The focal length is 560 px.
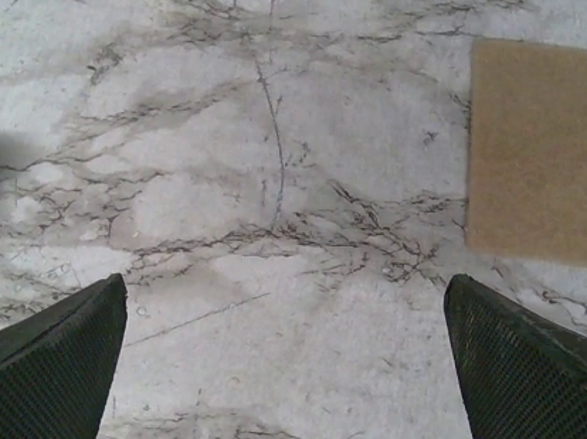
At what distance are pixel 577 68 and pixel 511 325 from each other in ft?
1.070

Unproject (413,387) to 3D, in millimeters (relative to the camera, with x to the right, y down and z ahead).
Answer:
(68, 95, 314)

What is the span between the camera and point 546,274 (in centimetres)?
33.5

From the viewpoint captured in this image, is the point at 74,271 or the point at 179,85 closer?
the point at 74,271

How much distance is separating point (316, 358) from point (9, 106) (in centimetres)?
25.4

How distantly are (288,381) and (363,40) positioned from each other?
230mm

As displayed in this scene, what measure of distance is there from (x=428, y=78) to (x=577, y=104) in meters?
0.097

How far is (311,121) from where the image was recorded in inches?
14.25

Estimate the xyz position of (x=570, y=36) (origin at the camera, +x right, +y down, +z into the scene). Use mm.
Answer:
(192, -127, 385)

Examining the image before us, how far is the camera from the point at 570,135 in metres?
0.355

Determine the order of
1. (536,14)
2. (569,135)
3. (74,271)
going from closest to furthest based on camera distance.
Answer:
(74,271) → (569,135) → (536,14)

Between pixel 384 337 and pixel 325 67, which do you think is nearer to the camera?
pixel 384 337

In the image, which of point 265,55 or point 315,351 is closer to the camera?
point 315,351

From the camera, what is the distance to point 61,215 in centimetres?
33.9

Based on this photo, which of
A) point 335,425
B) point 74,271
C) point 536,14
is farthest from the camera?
point 536,14

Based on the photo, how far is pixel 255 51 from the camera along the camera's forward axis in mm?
377

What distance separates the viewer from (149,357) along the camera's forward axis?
0.315 m

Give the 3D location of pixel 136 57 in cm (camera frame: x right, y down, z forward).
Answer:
(-10.5, -10.9, 37.4)

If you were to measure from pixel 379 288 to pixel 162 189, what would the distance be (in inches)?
5.74

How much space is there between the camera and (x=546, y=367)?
0.089 metres

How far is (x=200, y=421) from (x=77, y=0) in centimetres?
29.3

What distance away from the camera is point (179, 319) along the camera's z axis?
0.322 meters

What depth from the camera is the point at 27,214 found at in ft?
1.112
